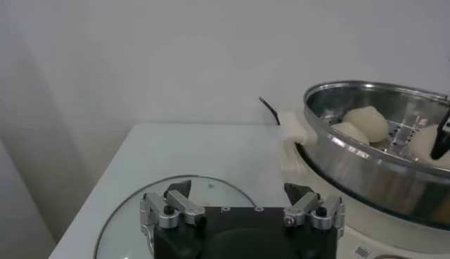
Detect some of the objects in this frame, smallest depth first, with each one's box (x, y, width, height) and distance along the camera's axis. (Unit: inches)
1. stainless steel steamer: [297, 81, 153, 148], 10.0 in
2. white electric cooker: [278, 142, 172, 117], 11.7 in
3. white steamed bun: [332, 122, 37, 23], 13.9 in
4. glass pot lid: [94, 176, 161, 83], 15.0 in
5. white steamed bun: [342, 106, 46, 36], 15.3 in

